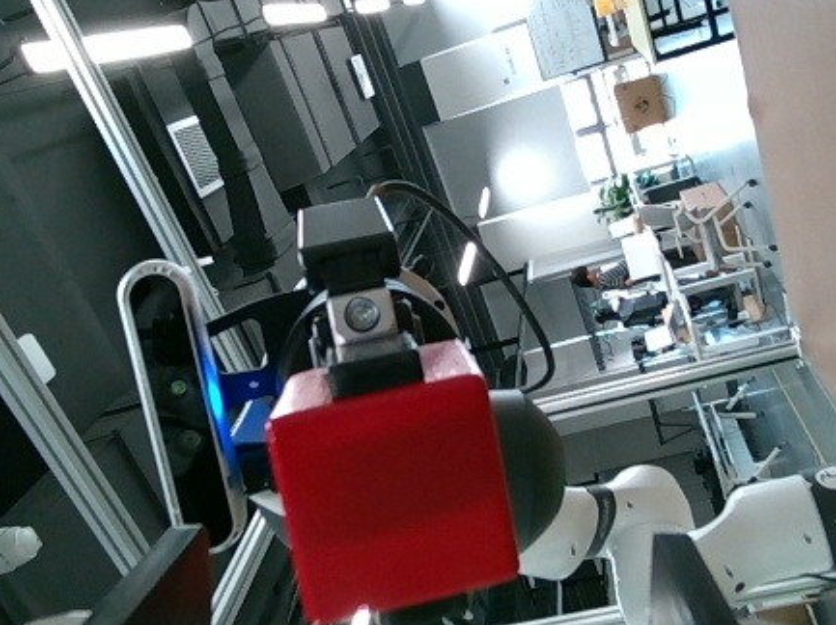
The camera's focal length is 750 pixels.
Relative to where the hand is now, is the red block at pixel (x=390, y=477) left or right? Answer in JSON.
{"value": "left"}
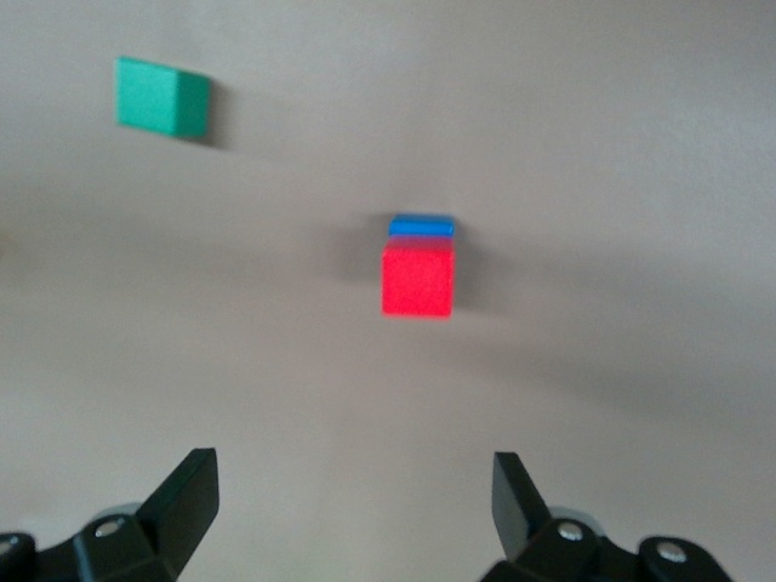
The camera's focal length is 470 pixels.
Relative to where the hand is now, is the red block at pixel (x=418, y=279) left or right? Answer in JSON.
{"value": "right"}
